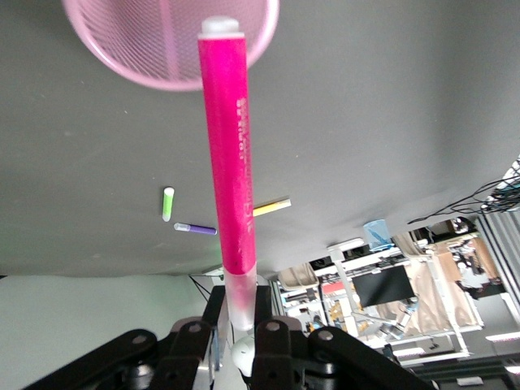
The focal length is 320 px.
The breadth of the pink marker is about 1.3 centimeters.
